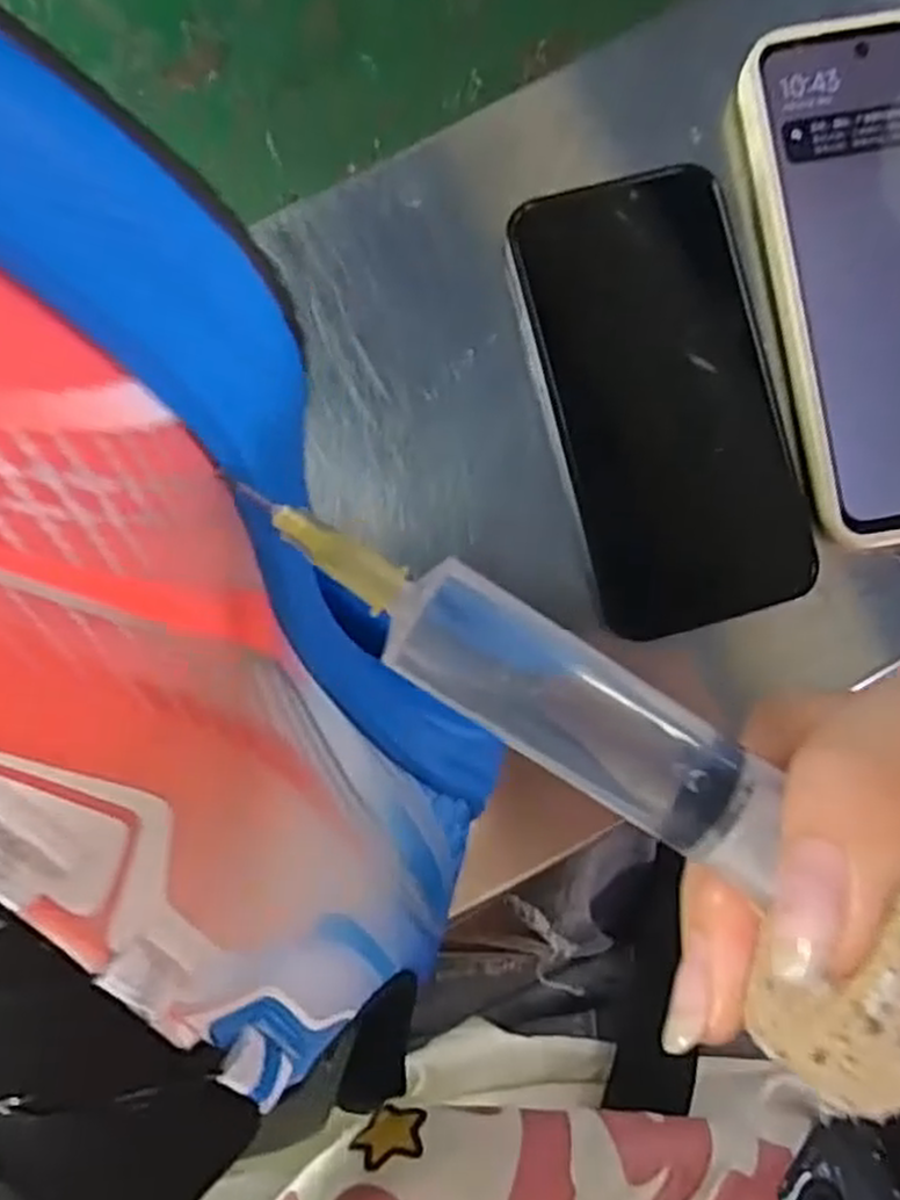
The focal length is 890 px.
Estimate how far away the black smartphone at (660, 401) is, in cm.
29.4
